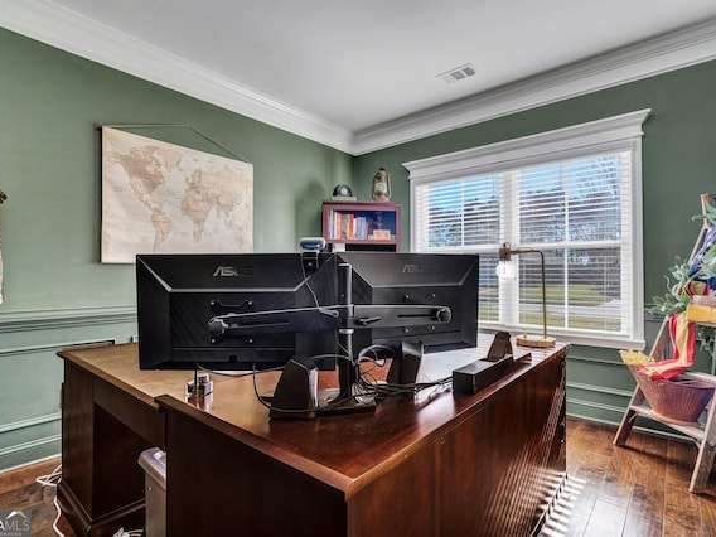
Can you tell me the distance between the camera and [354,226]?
4.06 metres

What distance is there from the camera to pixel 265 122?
3.61 meters

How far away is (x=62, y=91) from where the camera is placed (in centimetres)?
241

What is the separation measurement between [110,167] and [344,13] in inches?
73.0

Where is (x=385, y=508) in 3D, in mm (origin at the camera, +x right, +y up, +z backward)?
(51, -458, -729)

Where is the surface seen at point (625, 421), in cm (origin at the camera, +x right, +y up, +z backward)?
(177, -101, -254)

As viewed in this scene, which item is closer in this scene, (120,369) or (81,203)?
(120,369)

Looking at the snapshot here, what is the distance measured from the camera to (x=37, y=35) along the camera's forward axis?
7.56ft

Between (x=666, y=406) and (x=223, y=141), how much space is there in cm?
367

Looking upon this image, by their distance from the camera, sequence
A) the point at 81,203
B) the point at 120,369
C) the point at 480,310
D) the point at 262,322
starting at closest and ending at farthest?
1. the point at 262,322
2. the point at 120,369
3. the point at 81,203
4. the point at 480,310

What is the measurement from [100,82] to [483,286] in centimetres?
342

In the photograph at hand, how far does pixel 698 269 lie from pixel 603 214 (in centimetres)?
82

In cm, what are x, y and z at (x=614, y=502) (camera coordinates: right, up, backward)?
(129, -117, -193)

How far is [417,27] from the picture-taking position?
2.53 metres

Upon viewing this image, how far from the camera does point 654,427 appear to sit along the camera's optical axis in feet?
8.90

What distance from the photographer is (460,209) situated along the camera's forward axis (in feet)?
12.3

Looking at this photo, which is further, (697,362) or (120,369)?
(697,362)

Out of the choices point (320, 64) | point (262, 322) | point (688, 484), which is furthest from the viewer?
point (320, 64)

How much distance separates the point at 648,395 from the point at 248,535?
2.55m

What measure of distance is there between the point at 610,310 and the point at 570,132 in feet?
4.71

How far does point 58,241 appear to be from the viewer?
7.86 feet

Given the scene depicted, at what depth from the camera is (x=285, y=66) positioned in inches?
118
